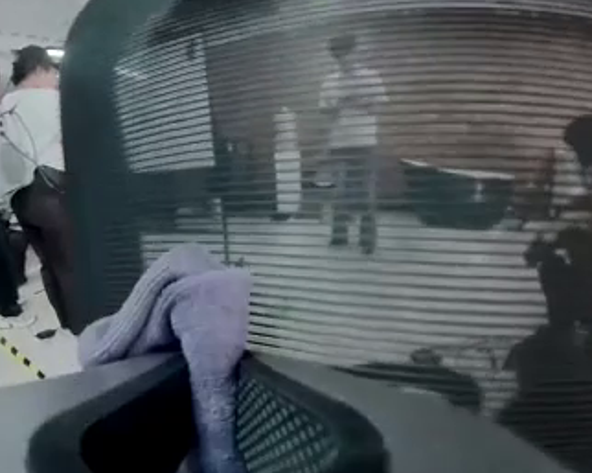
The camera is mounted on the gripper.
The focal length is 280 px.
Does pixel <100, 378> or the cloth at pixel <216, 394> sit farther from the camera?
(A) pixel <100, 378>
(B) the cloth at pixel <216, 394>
B
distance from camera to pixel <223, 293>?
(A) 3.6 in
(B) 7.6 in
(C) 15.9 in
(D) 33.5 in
A
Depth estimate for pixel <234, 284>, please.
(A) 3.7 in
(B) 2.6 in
A
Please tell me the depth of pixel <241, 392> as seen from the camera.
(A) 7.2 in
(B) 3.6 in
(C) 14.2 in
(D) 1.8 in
B
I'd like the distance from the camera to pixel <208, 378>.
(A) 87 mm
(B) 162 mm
A
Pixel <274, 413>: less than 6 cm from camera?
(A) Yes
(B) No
B
